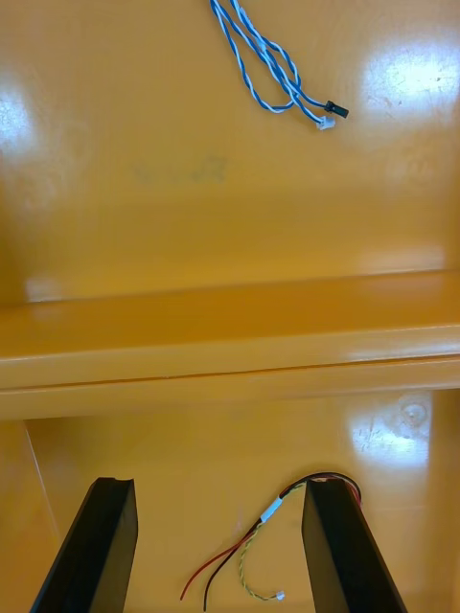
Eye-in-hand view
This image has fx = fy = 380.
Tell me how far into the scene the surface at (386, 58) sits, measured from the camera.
18.0 centimeters
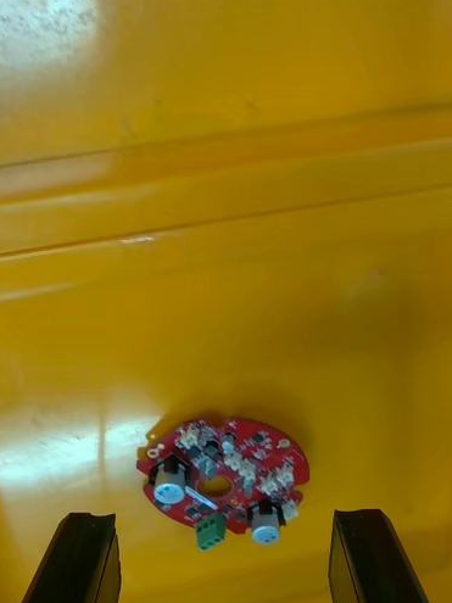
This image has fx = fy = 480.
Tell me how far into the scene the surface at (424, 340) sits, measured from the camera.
25.5 centimeters
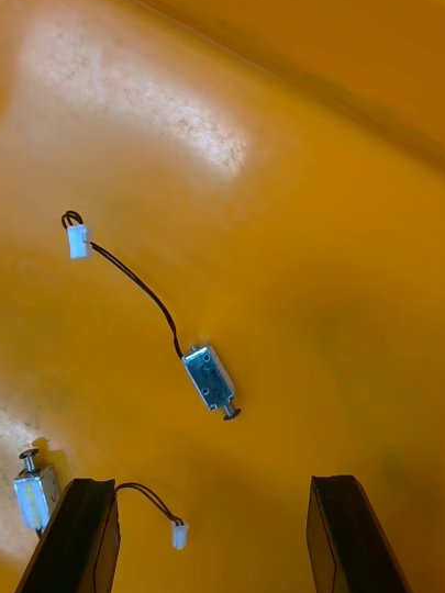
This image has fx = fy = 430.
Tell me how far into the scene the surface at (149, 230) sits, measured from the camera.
15.4 centimeters
